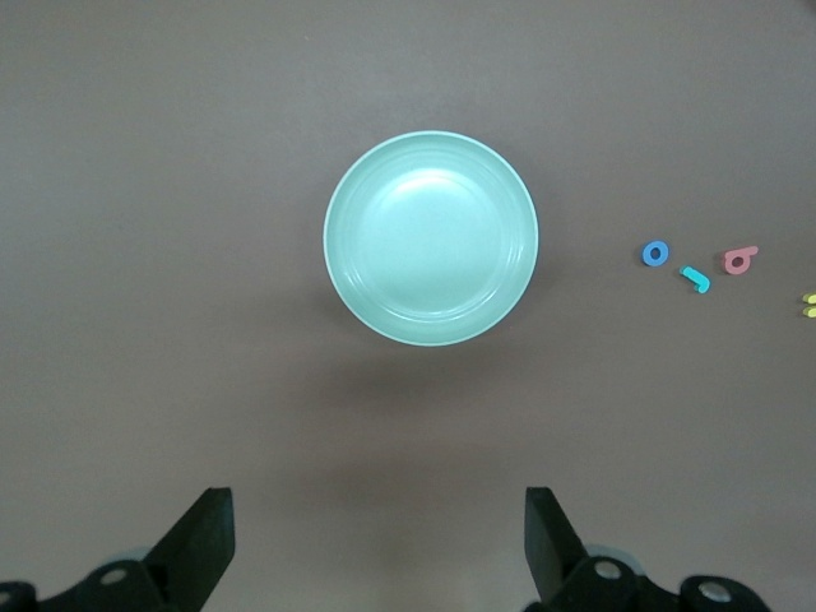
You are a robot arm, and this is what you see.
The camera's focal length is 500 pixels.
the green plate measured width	19.5 centimeters
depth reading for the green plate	47.3 centimeters
